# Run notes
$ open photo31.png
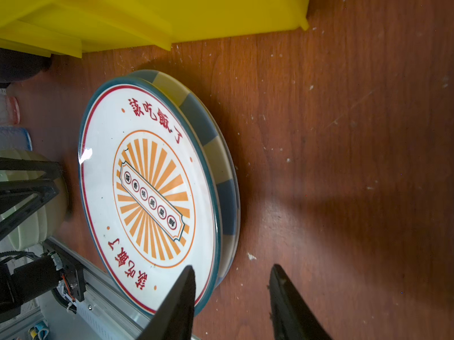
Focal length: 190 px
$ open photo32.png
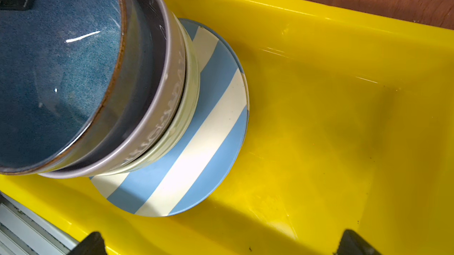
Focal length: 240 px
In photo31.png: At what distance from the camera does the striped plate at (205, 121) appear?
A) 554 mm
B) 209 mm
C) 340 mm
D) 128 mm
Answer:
D) 128 mm
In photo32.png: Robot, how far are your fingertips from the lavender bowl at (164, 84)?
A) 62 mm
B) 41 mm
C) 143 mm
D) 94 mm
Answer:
D) 94 mm
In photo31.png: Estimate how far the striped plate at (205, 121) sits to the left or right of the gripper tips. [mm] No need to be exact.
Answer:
left 16 mm
